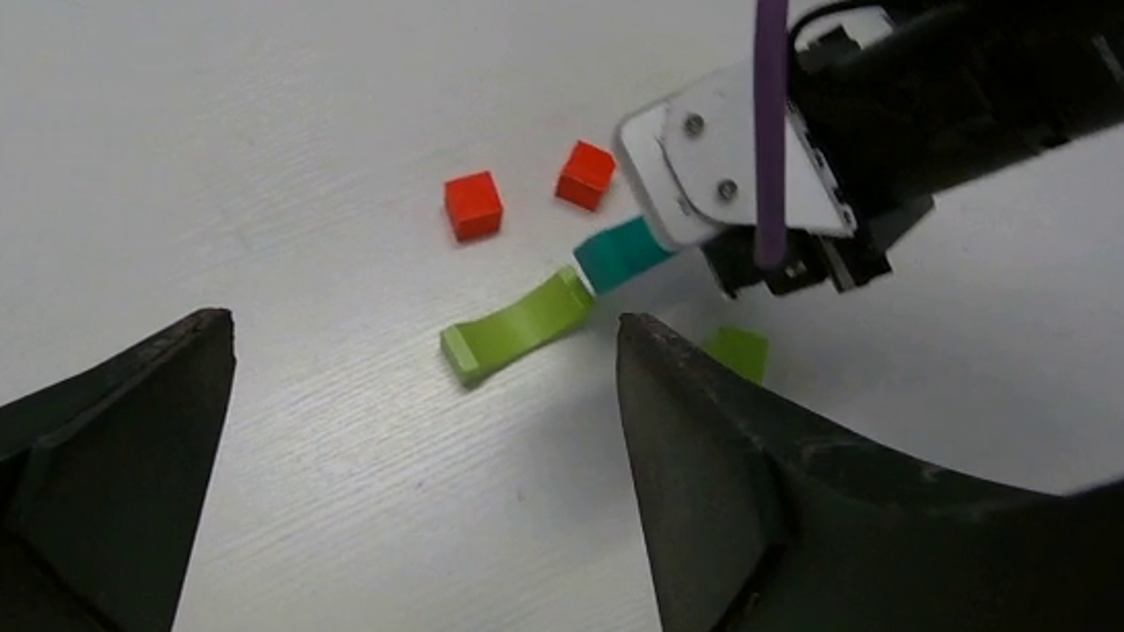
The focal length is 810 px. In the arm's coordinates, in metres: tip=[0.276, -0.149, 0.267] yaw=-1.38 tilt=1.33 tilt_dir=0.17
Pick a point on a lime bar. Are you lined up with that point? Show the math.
Lime bar: pixel (495, 342)
Going straight down, the gripper lands at: (407, 510)
Gap right in the image ≈ 0.042 m
Gap up in the image ≈ 0.080 m
Image right, in the arm's axes = (cos(yaw), sin(yaw)) = (cos(-1.38), sin(-1.38)) = (0.190, -0.982)
Image up, in the arm's axes = (-sin(yaw), cos(yaw)) = (0.982, 0.190)
Move = gap right · image right + gap up · image up = 0.042 · (0.190, -0.982) + 0.080 · (0.982, 0.190) = (0.087, -0.026) m
New position = tip + move = (0.276, -0.149) + (0.087, -0.026) = (0.363, -0.175) m
Distance to move = √(0.087² + (-0.026)²) = 0.091 m
Lined up (within 0.02 m)? 0.091 ≥ 0.02, so no
